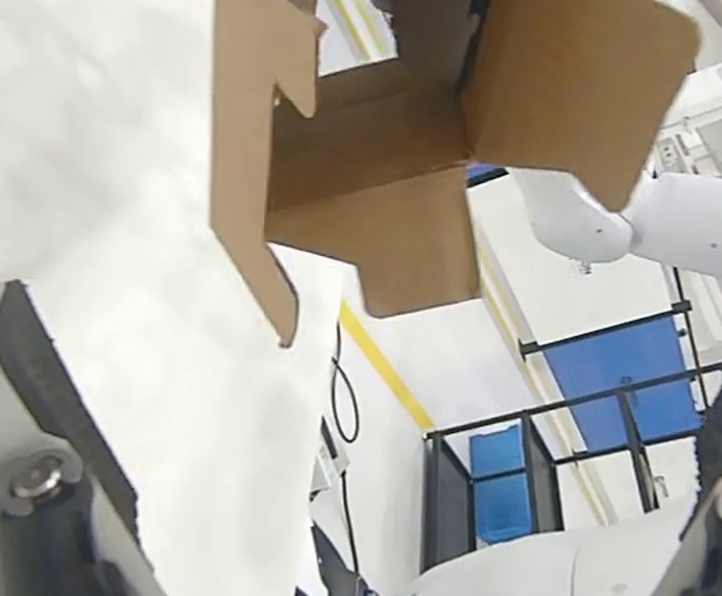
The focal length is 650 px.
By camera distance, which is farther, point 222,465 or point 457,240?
point 222,465

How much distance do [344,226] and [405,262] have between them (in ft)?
0.066

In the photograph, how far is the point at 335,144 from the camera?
0.187 meters

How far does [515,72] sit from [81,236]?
27.8 cm

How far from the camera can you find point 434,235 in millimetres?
184

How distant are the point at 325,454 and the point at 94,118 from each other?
4.330 ft

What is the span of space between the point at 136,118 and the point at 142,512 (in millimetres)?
245

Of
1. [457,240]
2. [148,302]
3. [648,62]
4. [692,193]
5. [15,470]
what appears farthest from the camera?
[692,193]

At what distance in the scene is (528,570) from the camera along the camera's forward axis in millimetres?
536

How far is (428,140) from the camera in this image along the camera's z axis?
0.597 ft

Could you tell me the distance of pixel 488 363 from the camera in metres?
3.583

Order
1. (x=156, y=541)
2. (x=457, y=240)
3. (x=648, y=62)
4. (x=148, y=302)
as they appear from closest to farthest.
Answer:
(x=648, y=62) < (x=457, y=240) < (x=156, y=541) < (x=148, y=302)

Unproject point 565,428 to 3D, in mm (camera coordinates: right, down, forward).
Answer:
(1202, 770, 3735)

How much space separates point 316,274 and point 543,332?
3689mm

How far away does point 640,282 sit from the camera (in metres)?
3.845

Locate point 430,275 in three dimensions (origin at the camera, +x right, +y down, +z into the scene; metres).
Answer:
(0.020, -0.006, 0.188)

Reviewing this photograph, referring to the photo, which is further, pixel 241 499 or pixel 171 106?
pixel 171 106

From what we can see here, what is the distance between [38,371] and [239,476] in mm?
352

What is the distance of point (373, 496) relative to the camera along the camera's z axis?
75.55 inches

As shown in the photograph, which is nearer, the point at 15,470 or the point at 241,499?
the point at 15,470

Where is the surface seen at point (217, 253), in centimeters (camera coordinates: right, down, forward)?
(-10.4, -3.2, 48.2)

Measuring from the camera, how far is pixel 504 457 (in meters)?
2.548

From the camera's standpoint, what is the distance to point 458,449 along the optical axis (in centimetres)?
262.3
